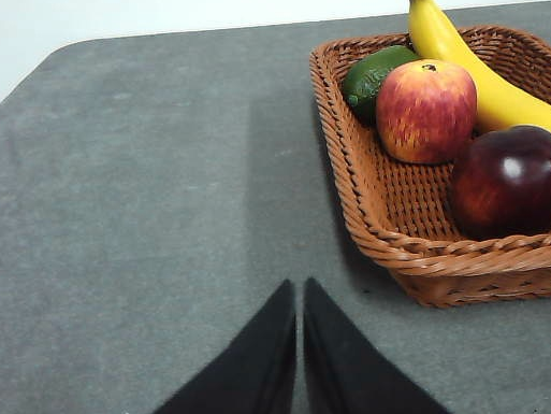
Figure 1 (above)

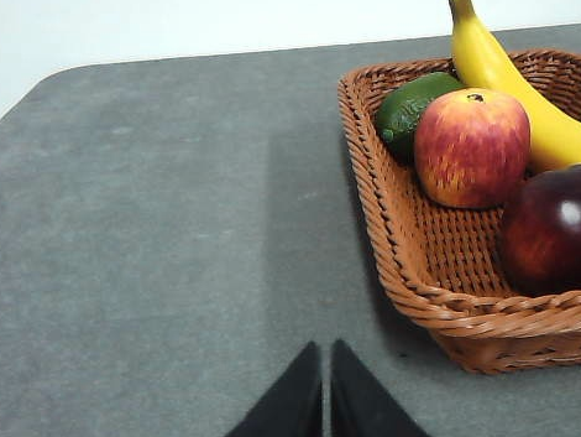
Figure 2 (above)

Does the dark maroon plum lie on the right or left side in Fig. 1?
right
